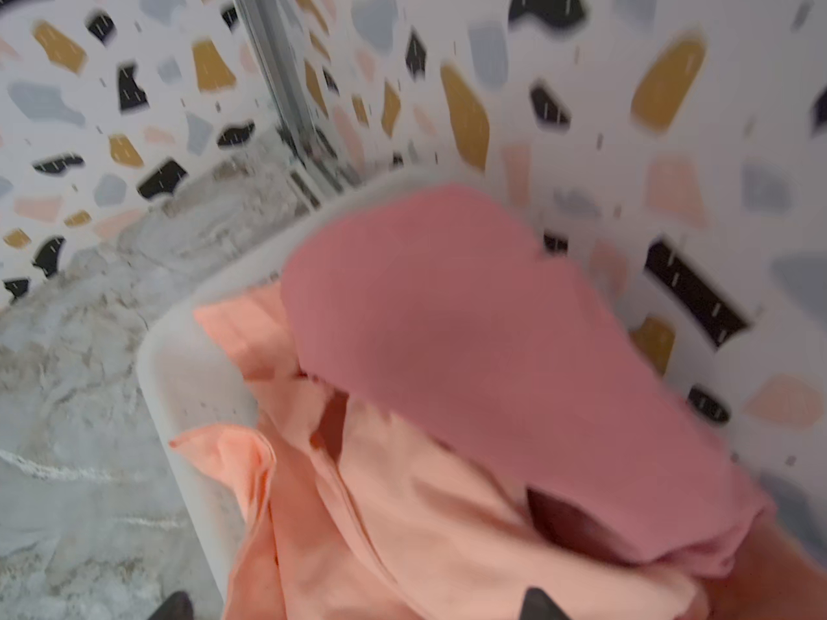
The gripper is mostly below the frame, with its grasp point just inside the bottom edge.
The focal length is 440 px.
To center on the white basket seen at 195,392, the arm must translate left.
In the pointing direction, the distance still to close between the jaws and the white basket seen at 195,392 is 211 mm.
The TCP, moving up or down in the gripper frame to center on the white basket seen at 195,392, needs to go 72 mm down.
